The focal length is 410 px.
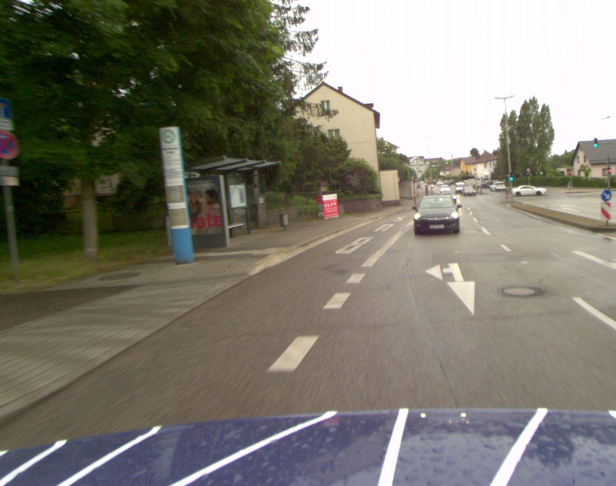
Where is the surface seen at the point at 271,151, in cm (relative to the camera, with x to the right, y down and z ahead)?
(-146, -420, 1929)

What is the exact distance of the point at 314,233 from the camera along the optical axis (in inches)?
704

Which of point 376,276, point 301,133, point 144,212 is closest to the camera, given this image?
point 376,276

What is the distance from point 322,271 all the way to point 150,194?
11963 millimetres

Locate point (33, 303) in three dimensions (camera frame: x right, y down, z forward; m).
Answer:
(-4.76, 1.02, 9.00)

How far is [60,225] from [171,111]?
37.0 ft

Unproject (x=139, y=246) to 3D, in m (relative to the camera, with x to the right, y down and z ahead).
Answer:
(-5.45, 0.02, 15.90)

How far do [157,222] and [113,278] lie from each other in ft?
36.6

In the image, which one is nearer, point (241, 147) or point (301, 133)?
point (241, 147)

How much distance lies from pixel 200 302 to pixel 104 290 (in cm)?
300

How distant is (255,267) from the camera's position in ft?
34.4

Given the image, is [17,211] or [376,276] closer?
[376,276]

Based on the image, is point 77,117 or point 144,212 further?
point 144,212

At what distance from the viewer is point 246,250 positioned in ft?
44.8

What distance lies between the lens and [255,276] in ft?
31.4

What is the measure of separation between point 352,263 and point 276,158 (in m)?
10.2

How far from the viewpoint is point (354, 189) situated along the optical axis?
112 feet

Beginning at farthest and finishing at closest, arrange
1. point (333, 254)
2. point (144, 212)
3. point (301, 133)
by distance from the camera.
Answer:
point (301, 133) → point (144, 212) → point (333, 254)

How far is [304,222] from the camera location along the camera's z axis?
25.5 meters

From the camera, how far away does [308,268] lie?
10.3 metres

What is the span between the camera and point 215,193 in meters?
13.8

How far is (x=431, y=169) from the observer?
224 ft

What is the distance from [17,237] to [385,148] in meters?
44.0
